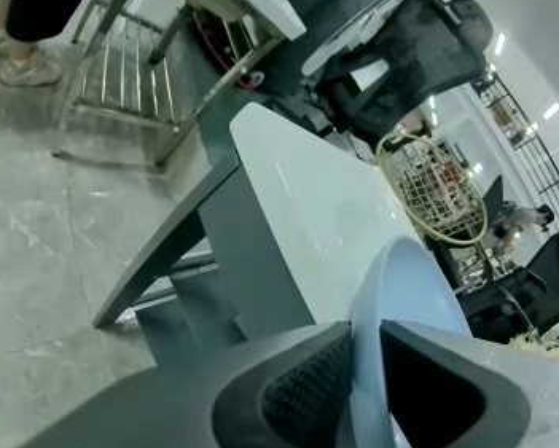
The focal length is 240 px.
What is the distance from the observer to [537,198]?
3.337 m

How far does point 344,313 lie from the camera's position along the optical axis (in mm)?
167

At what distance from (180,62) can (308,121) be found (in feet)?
2.736

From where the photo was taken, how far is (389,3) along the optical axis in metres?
0.982

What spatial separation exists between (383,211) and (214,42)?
128.3 cm

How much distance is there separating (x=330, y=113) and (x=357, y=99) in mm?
160

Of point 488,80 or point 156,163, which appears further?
point 488,80

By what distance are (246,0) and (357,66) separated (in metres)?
0.617

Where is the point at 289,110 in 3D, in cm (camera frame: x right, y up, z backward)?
(2.9, 65.9, -135.2)

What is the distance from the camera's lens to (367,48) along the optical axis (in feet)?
3.003

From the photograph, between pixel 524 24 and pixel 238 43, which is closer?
pixel 238 43

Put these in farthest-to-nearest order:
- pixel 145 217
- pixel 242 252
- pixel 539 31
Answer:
pixel 539 31
pixel 145 217
pixel 242 252

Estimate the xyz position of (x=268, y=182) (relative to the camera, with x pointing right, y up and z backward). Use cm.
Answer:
(-0.9, 3.1, -18.9)

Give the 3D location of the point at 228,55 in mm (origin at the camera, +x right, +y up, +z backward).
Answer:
(-306, 824, -1094)

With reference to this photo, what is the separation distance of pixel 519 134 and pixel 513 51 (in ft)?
7.106

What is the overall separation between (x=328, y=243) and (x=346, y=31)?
1.503 meters

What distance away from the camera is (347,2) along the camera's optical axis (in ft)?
2.983

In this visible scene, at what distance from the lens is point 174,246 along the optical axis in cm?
32.6

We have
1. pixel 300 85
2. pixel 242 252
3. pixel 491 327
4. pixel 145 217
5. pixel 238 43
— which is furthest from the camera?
pixel 300 85

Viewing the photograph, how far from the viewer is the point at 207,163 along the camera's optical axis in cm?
88.4

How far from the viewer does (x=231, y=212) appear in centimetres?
21.8

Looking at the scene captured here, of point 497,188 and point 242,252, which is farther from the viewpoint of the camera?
point 497,188

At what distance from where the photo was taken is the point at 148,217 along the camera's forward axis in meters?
0.933
